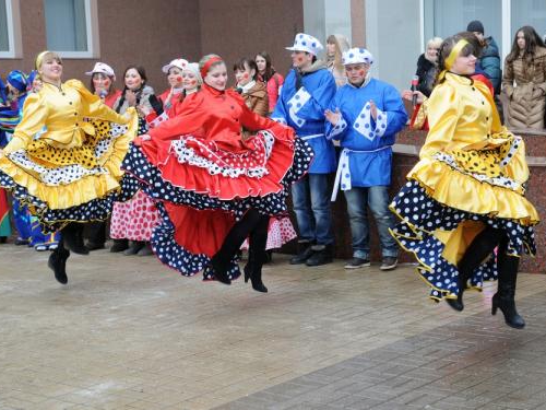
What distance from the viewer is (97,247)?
1191 cm

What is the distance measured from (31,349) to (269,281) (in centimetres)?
283

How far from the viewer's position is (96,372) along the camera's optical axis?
6448 millimetres

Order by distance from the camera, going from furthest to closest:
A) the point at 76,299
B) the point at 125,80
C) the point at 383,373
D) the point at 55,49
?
1. the point at 55,49
2. the point at 125,80
3. the point at 76,299
4. the point at 383,373

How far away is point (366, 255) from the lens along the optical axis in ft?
32.5

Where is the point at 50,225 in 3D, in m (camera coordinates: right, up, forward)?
(-2.01, -0.19, 9.22)

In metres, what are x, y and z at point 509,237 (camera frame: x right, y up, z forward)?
(1.55, -0.22, 6.71)

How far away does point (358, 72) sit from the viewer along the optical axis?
9.62 m

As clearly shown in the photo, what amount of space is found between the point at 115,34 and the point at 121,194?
26.8 feet

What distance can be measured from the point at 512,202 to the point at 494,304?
791 millimetres

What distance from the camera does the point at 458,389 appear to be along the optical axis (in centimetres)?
572

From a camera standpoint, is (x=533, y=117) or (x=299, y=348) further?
(x=533, y=117)

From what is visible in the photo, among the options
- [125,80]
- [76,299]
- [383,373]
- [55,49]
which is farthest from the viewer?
[55,49]

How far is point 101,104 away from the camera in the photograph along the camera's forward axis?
31.9 ft

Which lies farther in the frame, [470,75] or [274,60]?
[274,60]

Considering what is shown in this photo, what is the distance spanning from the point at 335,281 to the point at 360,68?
202 cm

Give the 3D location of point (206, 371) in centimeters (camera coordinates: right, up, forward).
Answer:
(-41, -104, 637)

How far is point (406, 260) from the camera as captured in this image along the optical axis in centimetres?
993

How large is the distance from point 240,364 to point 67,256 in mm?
3605

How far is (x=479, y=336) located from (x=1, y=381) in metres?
3.15

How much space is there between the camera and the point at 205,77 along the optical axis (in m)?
8.42

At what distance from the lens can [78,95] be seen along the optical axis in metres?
9.57

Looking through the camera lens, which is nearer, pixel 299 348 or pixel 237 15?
pixel 299 348
